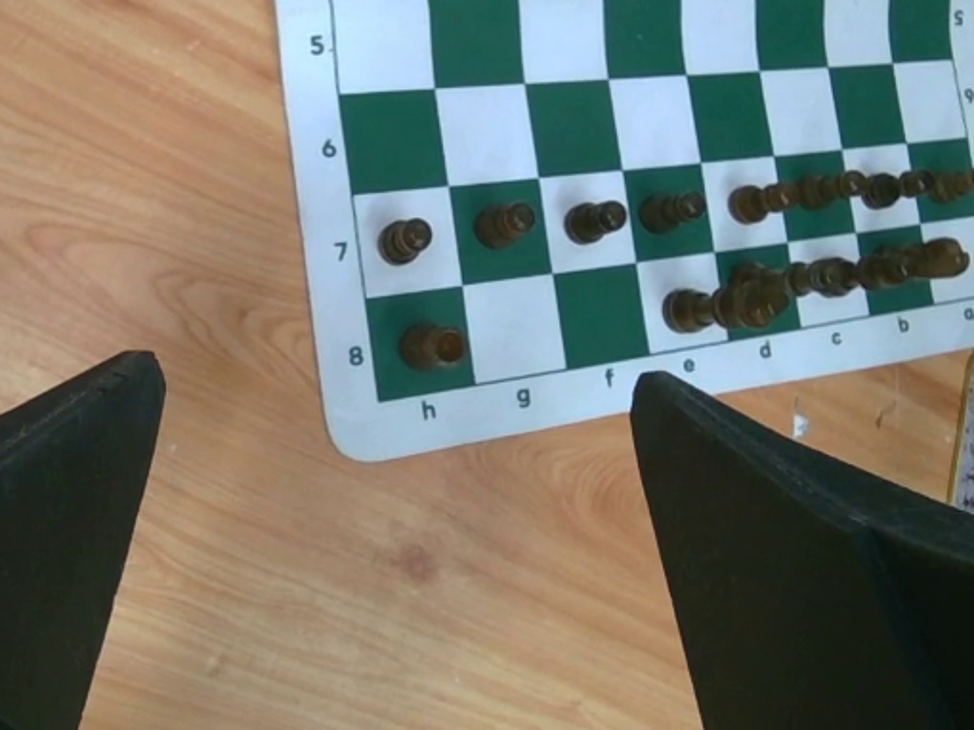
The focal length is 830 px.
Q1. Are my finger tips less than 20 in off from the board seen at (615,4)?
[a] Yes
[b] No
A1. [a]

